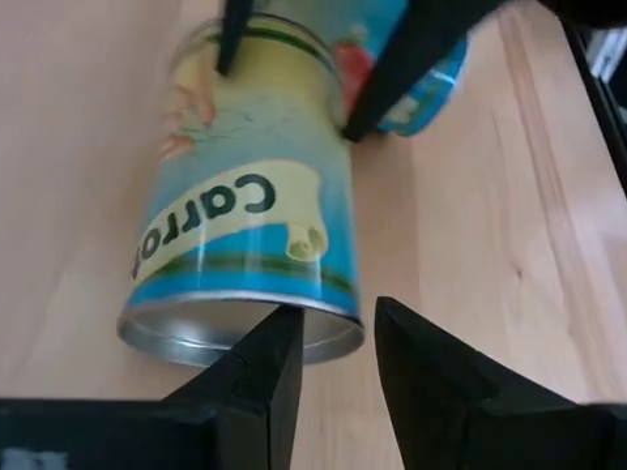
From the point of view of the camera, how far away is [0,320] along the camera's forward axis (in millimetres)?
126

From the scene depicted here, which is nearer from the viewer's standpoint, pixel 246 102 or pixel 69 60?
pixel 246 102

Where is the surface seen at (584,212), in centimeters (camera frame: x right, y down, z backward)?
(17.9, -1.5, -28.5)

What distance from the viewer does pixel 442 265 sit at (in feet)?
0.690

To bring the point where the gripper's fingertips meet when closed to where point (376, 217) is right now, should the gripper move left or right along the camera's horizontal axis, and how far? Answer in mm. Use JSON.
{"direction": "right", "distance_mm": 25}

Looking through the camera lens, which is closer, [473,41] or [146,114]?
[146,114]

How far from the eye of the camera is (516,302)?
219 millimetres

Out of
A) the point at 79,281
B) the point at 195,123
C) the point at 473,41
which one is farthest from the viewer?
the point at 473,41

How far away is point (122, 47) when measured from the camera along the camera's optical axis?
0.650ft

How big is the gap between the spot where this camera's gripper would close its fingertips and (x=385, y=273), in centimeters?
8.9

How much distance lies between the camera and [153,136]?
0.181 metres

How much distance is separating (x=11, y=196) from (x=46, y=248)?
0.95 inches

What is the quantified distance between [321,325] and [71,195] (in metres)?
0.109

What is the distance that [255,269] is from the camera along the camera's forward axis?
9.4 cm

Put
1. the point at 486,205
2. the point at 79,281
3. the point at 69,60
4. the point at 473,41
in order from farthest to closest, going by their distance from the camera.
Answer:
1. the point at 473,41
2. the point at 486,205
3. the point at 69,60
4. the point at 79,281

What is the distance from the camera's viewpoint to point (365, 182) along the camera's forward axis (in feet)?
0.712

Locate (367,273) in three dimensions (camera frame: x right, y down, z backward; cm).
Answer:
(2.4, 1.7, -19.0)

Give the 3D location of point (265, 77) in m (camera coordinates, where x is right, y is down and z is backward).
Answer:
(-0.014, -0.046, -0.123)

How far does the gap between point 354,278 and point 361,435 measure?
0.244 feet

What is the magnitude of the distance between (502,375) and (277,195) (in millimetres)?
63

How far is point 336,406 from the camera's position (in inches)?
6.11

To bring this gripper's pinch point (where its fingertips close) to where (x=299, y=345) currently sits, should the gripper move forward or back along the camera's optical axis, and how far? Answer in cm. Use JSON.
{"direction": "back", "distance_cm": 2.3}

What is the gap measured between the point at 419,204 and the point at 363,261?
0.055m

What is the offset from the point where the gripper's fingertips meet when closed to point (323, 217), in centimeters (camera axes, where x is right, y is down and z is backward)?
(-0.3, -2.5, 0.0)

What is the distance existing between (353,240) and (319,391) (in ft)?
0.218

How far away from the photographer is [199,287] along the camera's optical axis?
93 millimetres

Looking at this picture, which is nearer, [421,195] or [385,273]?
[385,273]
